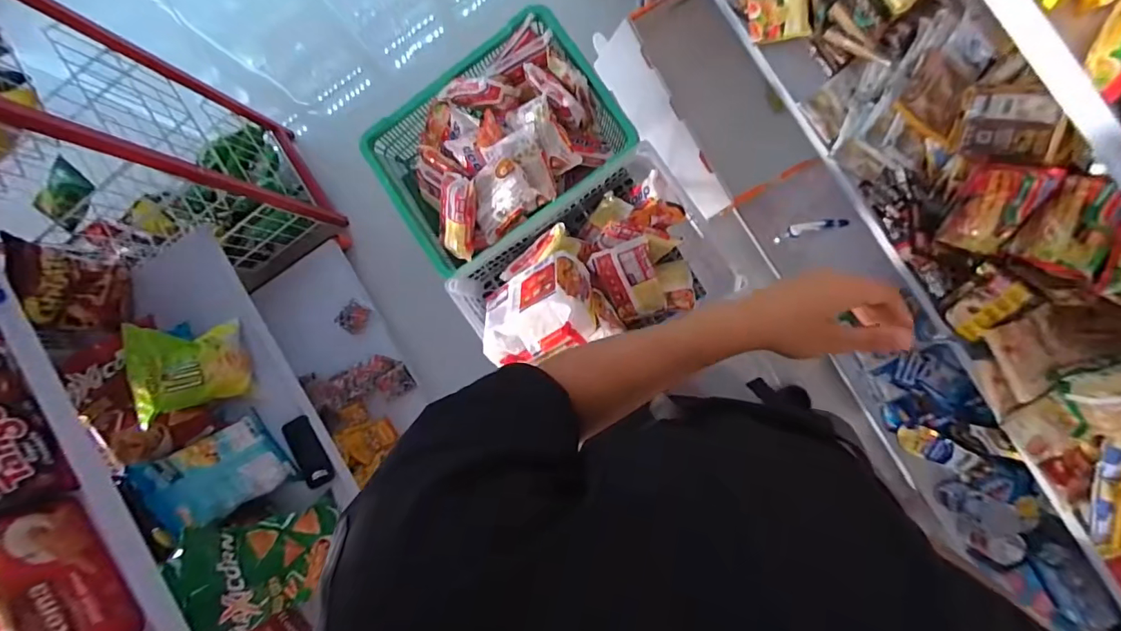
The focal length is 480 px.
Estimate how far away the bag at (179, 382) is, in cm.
86.3
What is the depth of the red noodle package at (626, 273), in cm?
87.4
